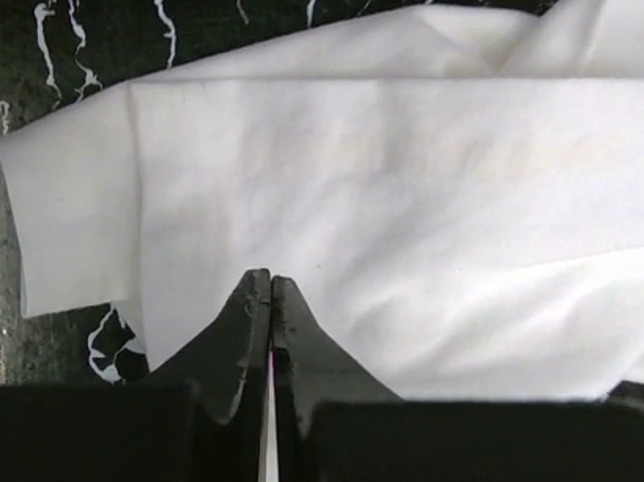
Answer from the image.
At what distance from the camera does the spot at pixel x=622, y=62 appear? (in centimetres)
around 19.6 cm

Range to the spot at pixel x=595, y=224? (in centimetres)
around 19.4 cm

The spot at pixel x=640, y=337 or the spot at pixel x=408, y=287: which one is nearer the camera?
the spot at pixel x=408, y=287

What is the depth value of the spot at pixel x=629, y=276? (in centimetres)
around 22.5 cm

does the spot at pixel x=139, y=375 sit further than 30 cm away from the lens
no

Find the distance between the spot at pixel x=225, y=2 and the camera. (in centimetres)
around 17.8 cm

